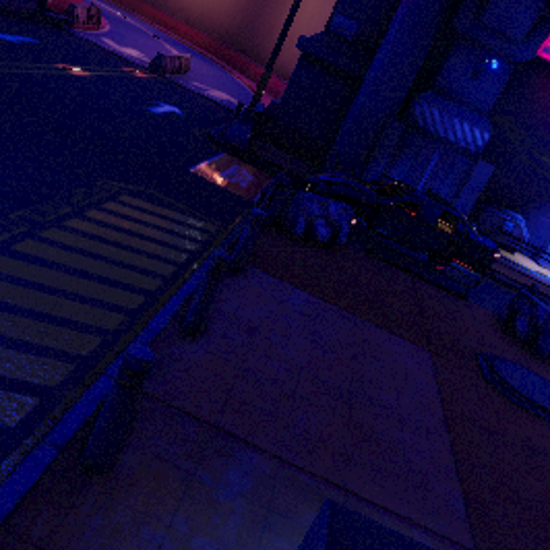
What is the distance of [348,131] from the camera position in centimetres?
2303

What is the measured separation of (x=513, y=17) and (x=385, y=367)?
16.5 m

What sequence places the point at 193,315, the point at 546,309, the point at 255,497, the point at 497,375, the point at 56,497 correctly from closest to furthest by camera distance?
1. the point at 56,497
2. the point at 255,497
3. the point at 193,315
4. the point at 497,375
5. the point at 546,309

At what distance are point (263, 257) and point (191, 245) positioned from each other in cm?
133

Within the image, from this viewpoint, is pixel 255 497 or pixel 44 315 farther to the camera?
pixel 44 315

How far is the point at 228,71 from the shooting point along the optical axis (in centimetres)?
4898

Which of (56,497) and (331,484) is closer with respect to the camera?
(56,497)

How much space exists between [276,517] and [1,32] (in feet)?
70.8

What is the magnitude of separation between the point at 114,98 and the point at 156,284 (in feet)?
42.1

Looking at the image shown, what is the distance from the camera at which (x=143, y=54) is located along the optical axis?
3476 cm

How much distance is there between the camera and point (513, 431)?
31.5 ft

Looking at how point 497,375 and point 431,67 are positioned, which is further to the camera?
point 431,67

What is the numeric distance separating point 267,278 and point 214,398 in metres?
4.27

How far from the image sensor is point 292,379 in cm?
804

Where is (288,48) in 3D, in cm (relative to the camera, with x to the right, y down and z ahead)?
(97, -1593, 4614)

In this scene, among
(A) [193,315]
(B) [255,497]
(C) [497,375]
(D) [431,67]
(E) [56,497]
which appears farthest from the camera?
(D) [431,67]

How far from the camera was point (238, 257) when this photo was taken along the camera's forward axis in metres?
10.4

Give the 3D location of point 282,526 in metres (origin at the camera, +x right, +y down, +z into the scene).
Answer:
(0.06, 2.09, 5.55)

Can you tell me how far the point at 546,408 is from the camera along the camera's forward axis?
10.7m

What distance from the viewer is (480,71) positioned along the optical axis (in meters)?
21.7

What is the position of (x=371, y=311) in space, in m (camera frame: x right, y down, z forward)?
(1.71, 0.63, 11.74)

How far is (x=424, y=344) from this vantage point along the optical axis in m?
11.4
